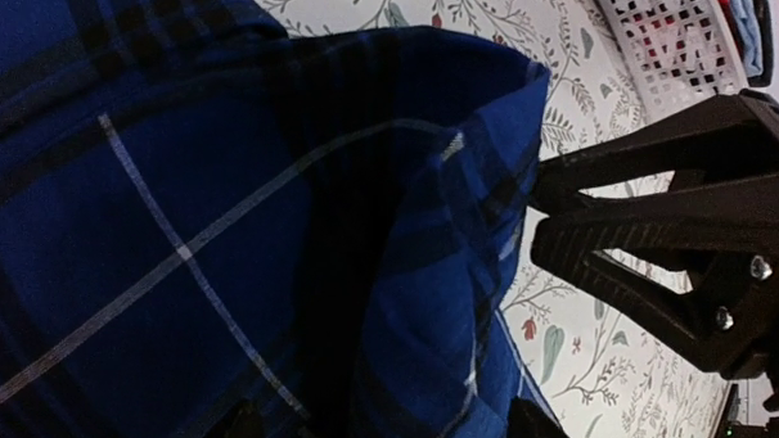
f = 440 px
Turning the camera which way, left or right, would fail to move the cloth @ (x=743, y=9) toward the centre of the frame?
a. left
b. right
a
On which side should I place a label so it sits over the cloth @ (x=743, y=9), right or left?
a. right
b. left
a
